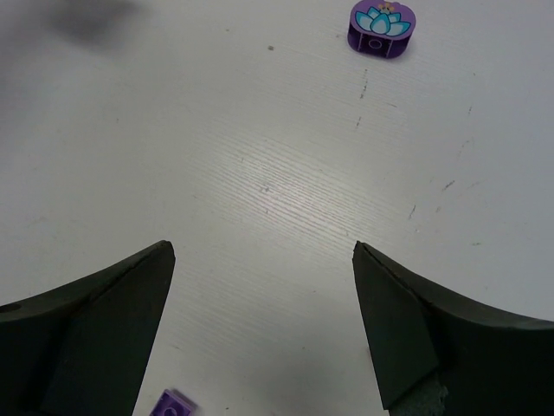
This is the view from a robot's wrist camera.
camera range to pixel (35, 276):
35.8 cm
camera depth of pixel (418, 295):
8.8 cm
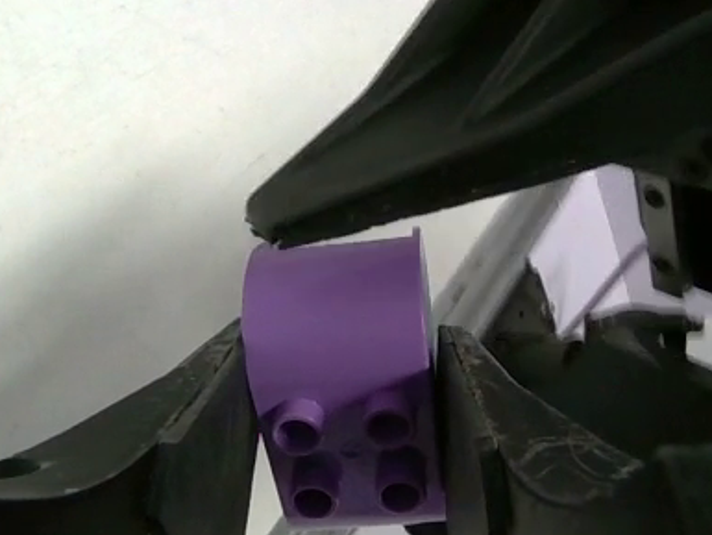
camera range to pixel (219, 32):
35.3 cm
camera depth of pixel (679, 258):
17.1 cm
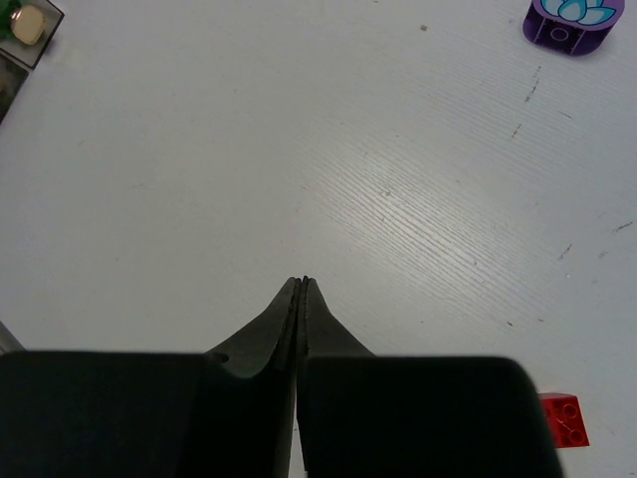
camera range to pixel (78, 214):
41.3 cm
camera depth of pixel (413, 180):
33.1 cm
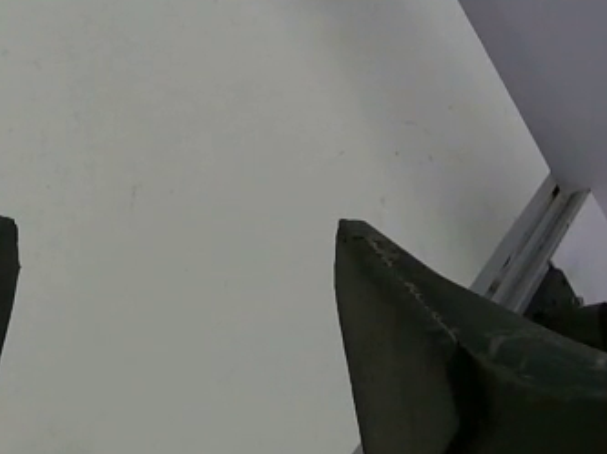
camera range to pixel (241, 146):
47.0 cm
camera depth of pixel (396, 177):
60.0 cm
